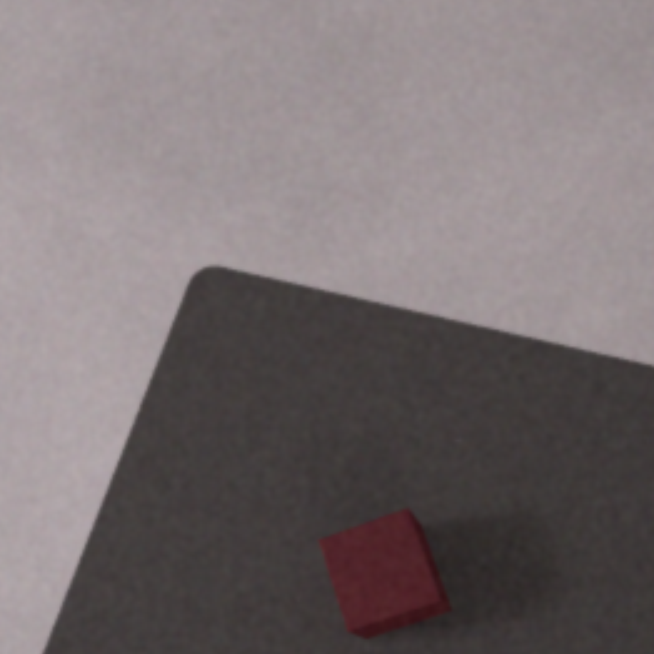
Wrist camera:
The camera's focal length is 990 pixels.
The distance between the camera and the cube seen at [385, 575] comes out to 25.9 cm.
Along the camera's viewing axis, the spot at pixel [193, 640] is 29.0 cm out.
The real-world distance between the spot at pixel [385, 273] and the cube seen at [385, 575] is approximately 10.3 cm.
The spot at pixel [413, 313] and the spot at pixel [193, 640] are 12.1 cm apart.
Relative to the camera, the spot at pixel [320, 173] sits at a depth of 34.0 cm.
